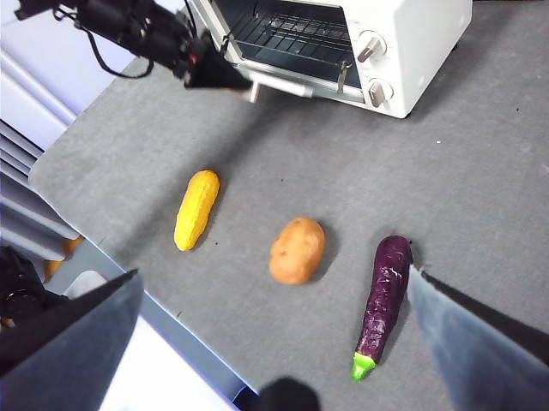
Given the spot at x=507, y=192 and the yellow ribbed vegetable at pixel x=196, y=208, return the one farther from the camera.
The yellow ribbed vegetable at pixel x=196, y=208 is the farther one.
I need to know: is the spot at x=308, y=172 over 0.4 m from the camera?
yes
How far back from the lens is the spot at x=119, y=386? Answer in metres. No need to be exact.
The camera is 0.05 m from the spot at x=119, y=386.
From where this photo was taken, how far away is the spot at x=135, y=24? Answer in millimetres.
It's 411 mm away.
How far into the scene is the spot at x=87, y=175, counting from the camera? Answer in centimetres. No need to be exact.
Estimated at 76 cm.
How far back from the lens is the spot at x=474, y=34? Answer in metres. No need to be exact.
0.61 m or so.
